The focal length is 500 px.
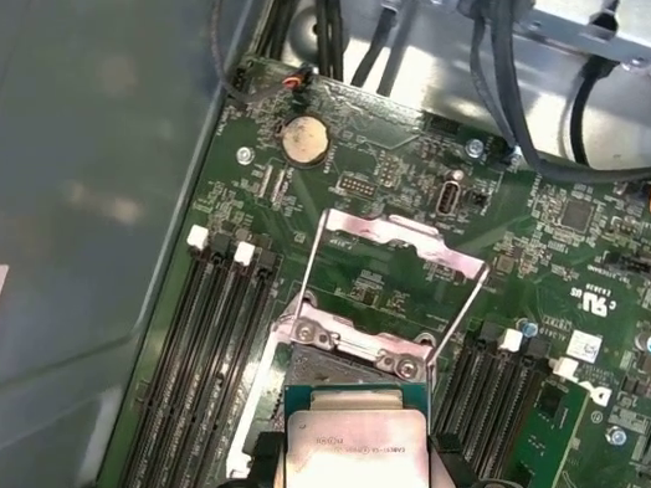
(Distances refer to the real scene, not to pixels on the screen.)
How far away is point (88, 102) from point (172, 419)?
145 mm

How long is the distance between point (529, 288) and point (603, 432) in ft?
0.23

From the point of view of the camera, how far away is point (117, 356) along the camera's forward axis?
20.3 centimetres

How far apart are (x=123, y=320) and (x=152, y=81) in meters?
0.10

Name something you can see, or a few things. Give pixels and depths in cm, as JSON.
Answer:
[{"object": "cpu cover", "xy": [399, 237], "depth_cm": 21.6}]

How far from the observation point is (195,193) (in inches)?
8.72

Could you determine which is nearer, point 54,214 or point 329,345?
point 54,214

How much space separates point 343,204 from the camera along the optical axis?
0.716 feet

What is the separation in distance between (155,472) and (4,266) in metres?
0.14

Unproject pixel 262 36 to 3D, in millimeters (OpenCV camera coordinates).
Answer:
(-29, -97, 234)

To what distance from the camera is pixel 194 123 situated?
20.4 cm

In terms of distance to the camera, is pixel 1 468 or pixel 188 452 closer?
pixel 1 468

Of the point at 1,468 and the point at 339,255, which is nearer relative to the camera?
the point at 1,468

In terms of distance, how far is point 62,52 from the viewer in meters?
0.11

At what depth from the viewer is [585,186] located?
214 mm

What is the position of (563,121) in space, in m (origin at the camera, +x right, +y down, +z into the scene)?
(0.110, -0.057, 0.227)

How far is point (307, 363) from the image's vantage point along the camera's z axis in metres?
0.21

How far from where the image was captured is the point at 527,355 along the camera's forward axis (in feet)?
0.65
